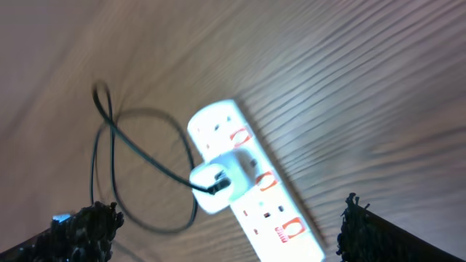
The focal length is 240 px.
Q: Distance between end-effector fingertips and the plug near 222,175? Roughly is fine. Say it as you would aloud.
A: One hundred thirty-three millimetres
